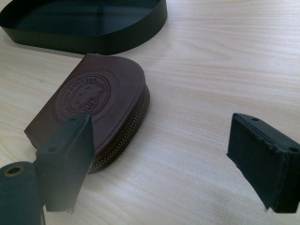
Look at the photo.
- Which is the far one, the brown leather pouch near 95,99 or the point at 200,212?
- the brown leather pouch near 95,99
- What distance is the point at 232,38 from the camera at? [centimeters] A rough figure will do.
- 23 centimeters
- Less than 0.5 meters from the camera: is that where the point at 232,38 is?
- yes
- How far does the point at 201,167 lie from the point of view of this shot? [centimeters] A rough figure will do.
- 15 centimeters
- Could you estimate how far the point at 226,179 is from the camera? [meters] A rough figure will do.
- 0.14 meters
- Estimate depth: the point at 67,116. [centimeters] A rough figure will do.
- 16 centimeters
